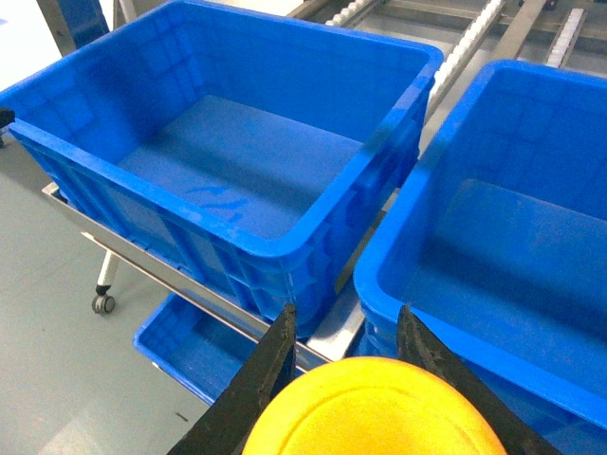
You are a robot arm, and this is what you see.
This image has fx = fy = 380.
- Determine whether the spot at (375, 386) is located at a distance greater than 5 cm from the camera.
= yes
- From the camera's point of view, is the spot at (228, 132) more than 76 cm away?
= no
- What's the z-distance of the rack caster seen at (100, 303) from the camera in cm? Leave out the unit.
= 124.7
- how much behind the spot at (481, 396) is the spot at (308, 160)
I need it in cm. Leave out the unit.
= 48.2
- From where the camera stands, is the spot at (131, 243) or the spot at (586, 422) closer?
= spot at (586, 422)
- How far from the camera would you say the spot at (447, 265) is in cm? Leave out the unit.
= 43.0
